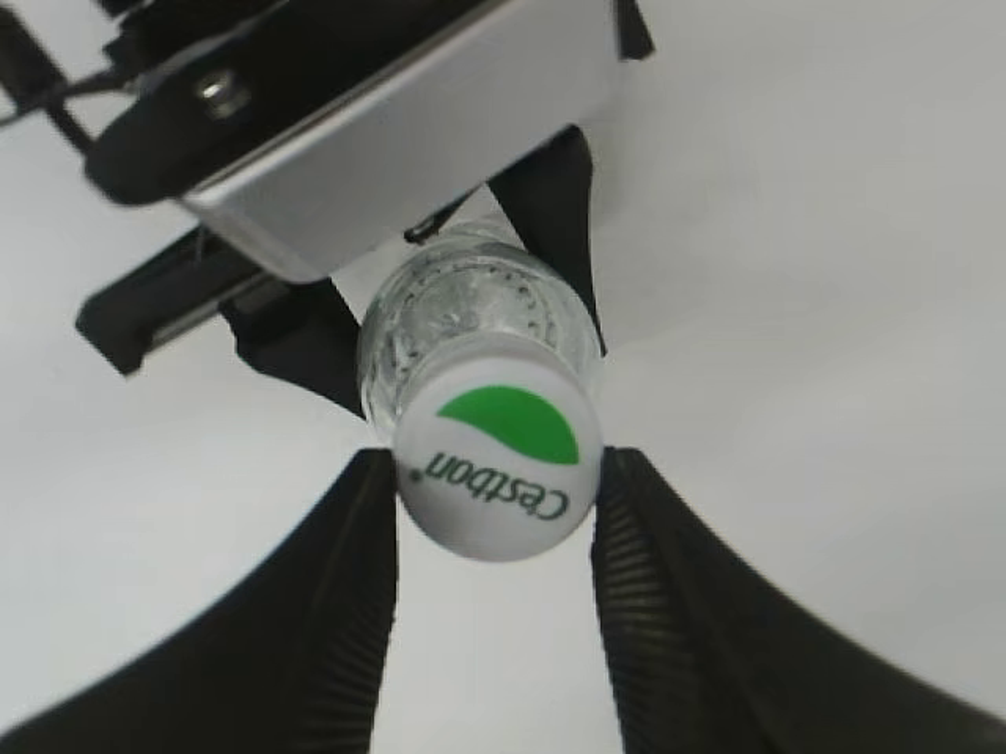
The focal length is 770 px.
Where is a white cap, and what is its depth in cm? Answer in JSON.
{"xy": [497, 435], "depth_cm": 11.1}
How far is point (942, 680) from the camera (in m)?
0.341
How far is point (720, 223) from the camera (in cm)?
29.0
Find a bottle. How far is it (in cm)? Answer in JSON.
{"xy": [480, 346], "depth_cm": 11.9}
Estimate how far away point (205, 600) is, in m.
0.293
